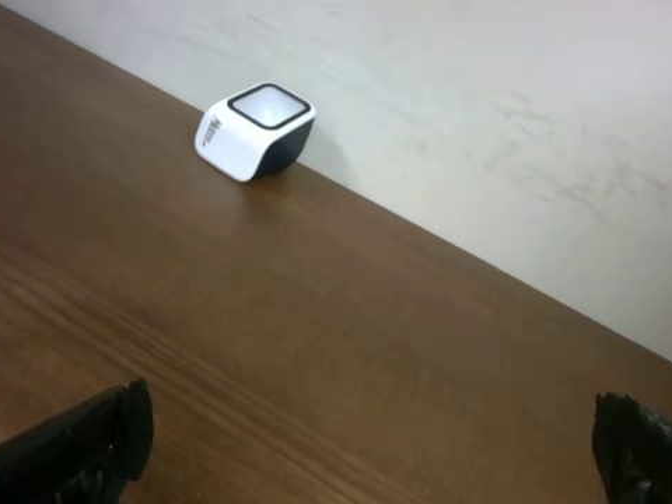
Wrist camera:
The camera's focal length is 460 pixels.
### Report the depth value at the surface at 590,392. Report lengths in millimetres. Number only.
451

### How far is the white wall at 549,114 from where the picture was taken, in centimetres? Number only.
53.6

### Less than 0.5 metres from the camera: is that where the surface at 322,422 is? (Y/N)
Y

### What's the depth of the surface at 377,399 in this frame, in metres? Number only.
0.336

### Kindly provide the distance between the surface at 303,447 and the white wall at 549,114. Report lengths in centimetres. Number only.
47.6

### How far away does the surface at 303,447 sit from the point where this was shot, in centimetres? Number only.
28.1

